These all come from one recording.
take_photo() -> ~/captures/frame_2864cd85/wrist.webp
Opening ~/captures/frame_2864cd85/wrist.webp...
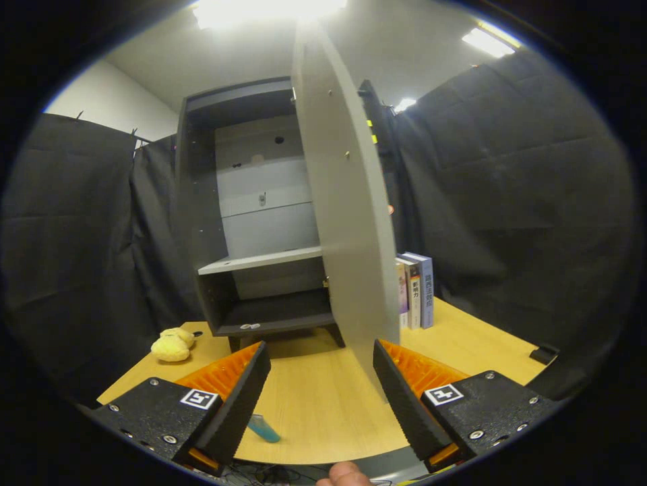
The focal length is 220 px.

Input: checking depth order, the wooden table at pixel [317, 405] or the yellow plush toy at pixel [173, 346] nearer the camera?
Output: The wooden table.
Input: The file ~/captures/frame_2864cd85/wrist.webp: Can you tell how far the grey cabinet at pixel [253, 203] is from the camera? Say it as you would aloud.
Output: Seven hundred eighty-two millimetres.
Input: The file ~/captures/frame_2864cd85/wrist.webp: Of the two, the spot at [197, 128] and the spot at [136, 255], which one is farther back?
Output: The spot at [136, 255].
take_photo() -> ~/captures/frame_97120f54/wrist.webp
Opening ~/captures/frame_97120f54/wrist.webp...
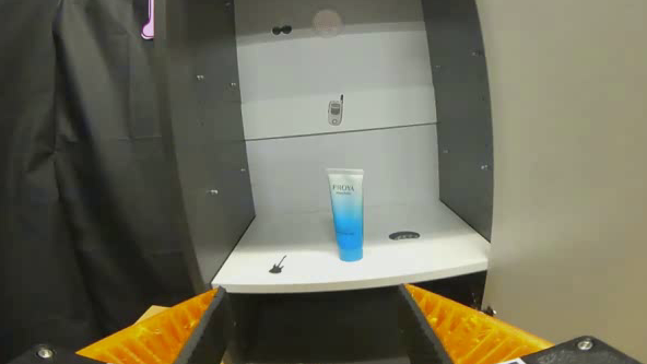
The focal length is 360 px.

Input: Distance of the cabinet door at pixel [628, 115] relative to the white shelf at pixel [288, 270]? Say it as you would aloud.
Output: Three hundred seventy-eight millimetres.
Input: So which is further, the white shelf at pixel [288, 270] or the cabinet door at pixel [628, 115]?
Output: The white shelf.
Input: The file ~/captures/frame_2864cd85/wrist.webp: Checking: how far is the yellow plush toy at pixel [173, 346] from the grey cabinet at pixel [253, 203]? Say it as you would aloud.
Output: Six hundred forty-six millimetres.
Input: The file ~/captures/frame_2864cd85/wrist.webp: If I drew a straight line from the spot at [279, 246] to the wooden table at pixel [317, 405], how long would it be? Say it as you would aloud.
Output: Six hundred nine millimetres.
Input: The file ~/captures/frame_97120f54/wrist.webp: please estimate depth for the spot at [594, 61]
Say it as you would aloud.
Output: One hundred eighty-four millimetres.
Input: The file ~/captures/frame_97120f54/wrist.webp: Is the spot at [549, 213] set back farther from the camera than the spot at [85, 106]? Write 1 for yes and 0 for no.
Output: 0
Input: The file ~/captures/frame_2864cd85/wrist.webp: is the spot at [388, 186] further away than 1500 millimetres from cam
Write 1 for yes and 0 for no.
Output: 0
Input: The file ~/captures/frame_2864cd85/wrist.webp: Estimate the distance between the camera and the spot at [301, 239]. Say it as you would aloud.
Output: Eight hundred eight millimetres.
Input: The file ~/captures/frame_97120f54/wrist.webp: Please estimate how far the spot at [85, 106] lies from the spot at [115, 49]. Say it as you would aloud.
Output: Two hundred twenty-seven millimetres.
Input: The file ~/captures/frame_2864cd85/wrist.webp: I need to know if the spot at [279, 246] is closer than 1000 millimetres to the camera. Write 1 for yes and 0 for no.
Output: 1
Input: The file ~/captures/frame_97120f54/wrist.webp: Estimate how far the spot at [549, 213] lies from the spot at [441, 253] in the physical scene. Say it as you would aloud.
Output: One hundred sixty-seven millimetres.
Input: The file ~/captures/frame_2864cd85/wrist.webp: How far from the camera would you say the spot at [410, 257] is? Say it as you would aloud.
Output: Five hundred ninety-six millimetres.
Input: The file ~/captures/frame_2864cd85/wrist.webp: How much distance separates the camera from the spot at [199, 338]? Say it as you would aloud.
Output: Seven hundred nine millimetres.
